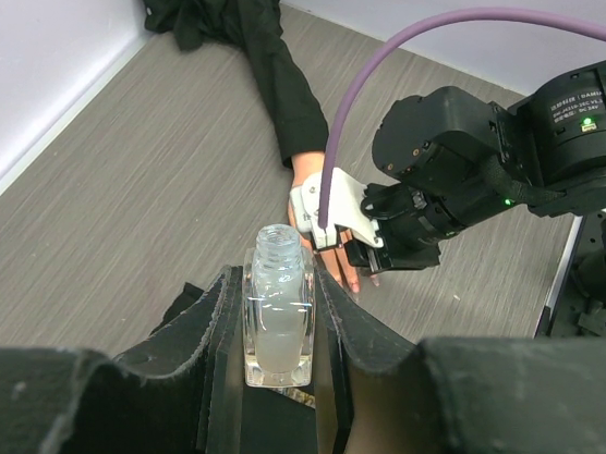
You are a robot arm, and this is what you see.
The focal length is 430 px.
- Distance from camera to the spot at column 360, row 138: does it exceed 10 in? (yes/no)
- yes
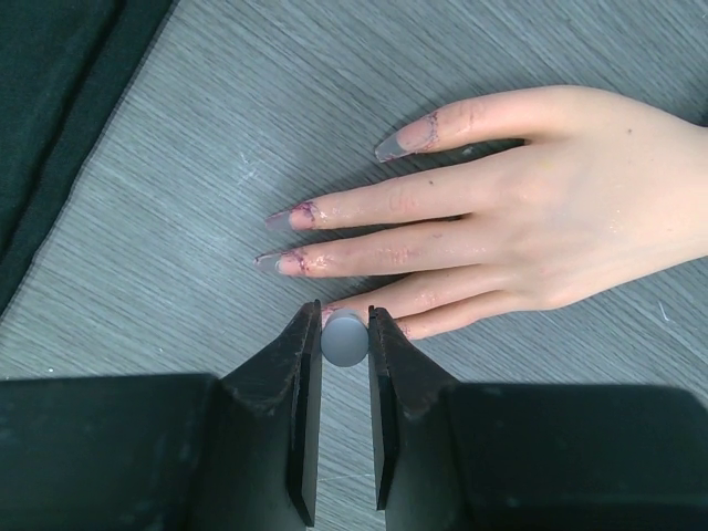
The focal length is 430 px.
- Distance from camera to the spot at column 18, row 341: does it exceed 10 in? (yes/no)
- no
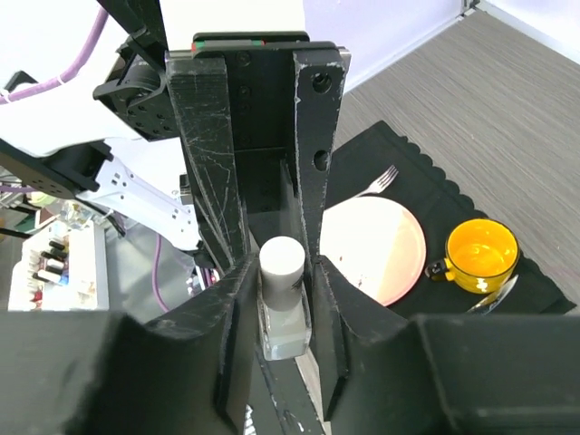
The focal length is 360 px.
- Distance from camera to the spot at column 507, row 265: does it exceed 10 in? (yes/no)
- yes
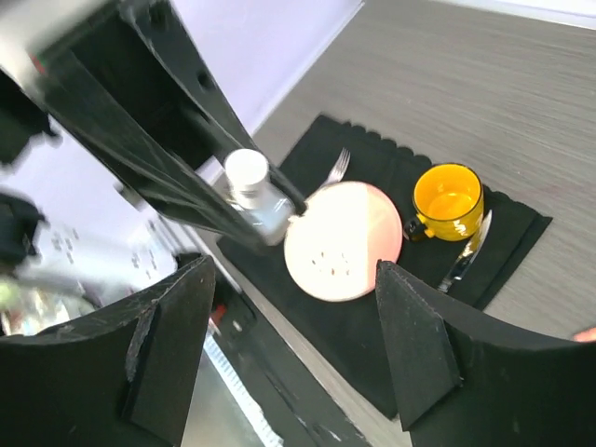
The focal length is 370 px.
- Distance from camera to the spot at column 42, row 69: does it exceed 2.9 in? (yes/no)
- yes
